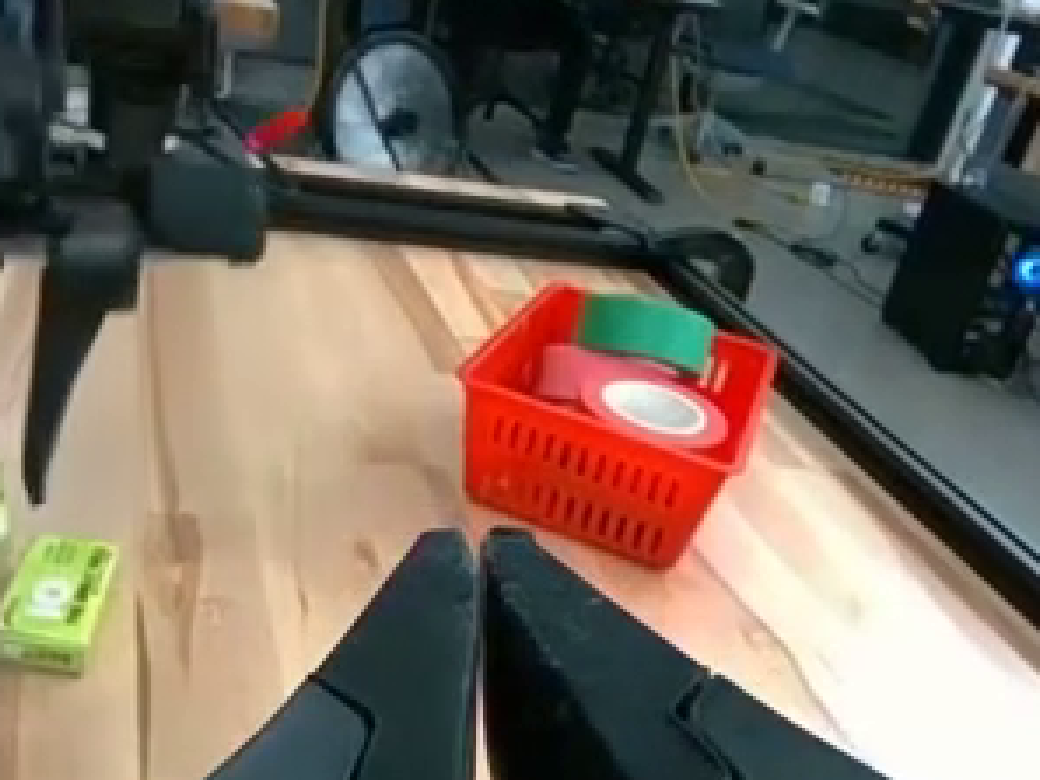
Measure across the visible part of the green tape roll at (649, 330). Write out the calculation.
True span: about 5.9 cm
Edges: (584, 315), (710, 345)
Apparent span = sqrt((710 - 584)^2 + (345 - 315)^2) = 130 px
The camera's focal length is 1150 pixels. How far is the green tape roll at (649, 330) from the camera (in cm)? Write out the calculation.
Distance from the camera = focal length * true span / apparent span = 1150 * 5.9 / 130 = 52.2 cm
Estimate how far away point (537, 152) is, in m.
3.87
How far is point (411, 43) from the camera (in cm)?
328.8
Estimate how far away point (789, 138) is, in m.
4.18
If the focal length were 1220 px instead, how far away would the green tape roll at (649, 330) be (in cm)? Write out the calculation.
Distance from the camera = focal length * true span / apparent span = 1220 * 5.9 / 130 = 55.4 cm
